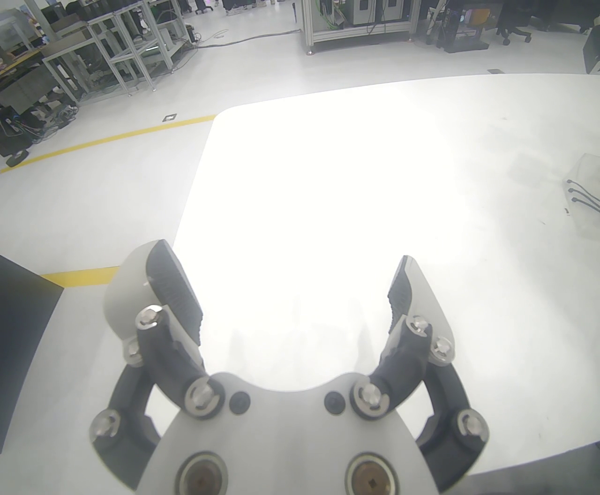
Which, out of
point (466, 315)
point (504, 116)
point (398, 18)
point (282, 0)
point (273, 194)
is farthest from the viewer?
point (282, 0)

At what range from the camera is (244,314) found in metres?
0.219

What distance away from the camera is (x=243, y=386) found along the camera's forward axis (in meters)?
0.060

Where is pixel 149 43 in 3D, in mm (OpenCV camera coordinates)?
(-1587, -2276, 2313)

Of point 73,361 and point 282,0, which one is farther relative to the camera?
point 282,0

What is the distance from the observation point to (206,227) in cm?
29.2

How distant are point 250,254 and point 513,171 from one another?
0.358 metres

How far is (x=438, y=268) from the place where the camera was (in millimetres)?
219

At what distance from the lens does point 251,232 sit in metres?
0.278

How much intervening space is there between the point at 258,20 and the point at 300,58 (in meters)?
2.421

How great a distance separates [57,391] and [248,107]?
4.388 ft

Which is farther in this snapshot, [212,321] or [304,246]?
[304,246]

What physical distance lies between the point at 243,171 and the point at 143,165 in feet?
5.811

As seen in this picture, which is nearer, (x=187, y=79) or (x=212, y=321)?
(x=212, y=321)

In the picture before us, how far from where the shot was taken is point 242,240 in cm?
27.3

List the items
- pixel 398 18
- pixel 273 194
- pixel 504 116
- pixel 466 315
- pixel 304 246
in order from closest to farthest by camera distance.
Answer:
pixel 466 315 < pixel 304 246 < pixel 273 194 < pixel 504 116 < pixel 398 18

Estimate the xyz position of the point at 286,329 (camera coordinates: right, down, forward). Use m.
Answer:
(-0.005, 0.075, 0.206)

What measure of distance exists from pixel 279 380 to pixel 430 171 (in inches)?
12.27

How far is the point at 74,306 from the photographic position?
42.82 inches

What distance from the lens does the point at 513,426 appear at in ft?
0.467

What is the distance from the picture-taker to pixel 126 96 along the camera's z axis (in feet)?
8.526

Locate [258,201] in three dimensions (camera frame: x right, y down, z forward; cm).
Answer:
(-4.5, -6.2, 30.7)

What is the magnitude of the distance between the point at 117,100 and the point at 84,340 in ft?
9.855
